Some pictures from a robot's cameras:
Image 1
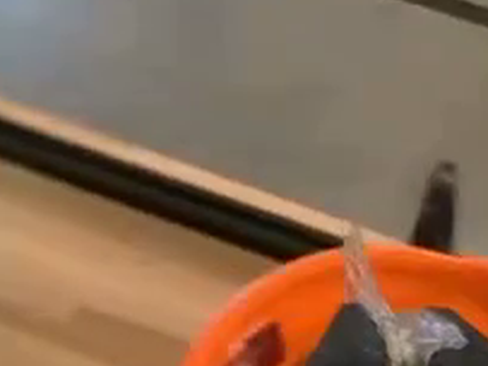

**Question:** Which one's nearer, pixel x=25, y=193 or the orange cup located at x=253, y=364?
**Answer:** The orange cup located at x=253, y=364

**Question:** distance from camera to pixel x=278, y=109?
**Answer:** 170 cm

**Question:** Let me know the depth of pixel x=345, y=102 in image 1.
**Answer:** 172 cm

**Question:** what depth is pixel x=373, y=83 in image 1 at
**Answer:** 176 cm

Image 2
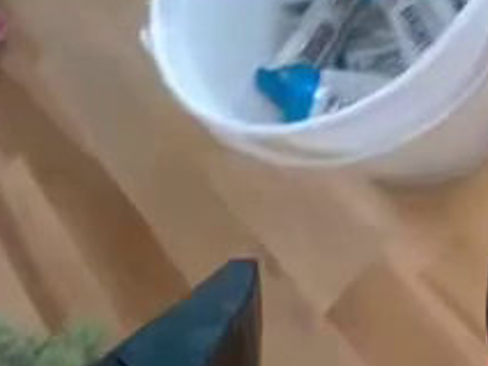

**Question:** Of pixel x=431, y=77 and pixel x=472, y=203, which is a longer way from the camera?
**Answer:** Pixel x=472, y=203

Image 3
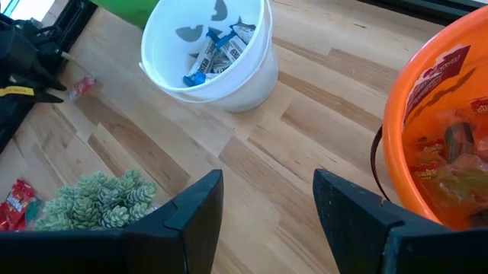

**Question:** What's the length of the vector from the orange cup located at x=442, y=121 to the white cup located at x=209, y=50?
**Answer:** 28 cm

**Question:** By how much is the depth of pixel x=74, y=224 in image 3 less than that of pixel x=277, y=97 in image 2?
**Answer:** 9 cm

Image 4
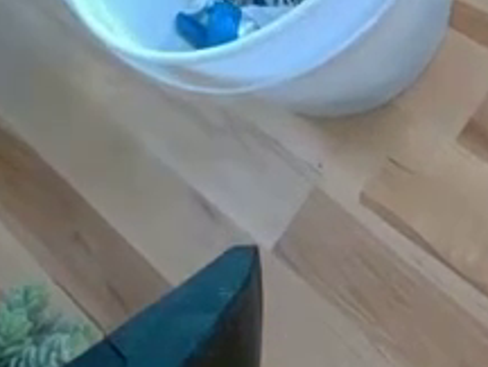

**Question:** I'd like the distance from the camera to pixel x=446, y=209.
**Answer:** 31 cm

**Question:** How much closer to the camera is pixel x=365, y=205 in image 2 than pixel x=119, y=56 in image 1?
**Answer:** 143 cm

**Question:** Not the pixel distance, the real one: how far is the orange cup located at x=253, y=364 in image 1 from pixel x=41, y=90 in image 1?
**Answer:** 148 cm

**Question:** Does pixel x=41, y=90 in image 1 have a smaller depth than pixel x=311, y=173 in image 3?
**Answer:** No

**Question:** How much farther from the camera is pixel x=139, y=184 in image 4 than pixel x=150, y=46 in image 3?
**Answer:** 11 cm

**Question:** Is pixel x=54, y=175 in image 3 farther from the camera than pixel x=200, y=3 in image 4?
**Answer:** Yes

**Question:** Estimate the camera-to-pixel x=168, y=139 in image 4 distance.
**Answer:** 40 cm

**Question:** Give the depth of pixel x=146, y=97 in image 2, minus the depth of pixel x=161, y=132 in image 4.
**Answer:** 6 cm

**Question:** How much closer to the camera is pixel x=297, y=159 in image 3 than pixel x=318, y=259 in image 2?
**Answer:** 6 cm

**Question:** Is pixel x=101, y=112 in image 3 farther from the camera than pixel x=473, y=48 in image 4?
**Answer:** Yes

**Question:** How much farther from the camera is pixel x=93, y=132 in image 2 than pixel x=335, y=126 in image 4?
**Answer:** 13 cm

